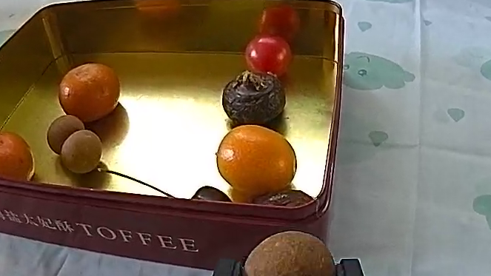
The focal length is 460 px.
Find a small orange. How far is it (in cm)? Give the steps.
Location: (254, 157)
Endpoints: (217, 160), (295, 160)
Span in the image = 295 - 217 = 78 px
Actual span ≈ 3.9 cm
Depth = focal length * actual span / span in the image = 460 * 3.9 / 78 = 23.0 cm
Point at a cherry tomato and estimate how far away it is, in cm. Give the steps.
Location: (266, 53)
Endpoints: (245, 49), (292, 58)
Span in the image = sqrt((292 - 245)^2 + (58 - 49)^2) = 48 px
Actual span ≈ 3.2 cm
Depth = focal length * actual span / span in the image = 460 * 3.2 / 48 = 30.7 cm
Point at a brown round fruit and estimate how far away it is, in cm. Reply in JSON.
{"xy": [291, 267], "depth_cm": 10.9}
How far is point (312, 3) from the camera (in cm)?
29.2
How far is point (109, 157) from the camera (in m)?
0.263
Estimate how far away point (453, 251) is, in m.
0.211
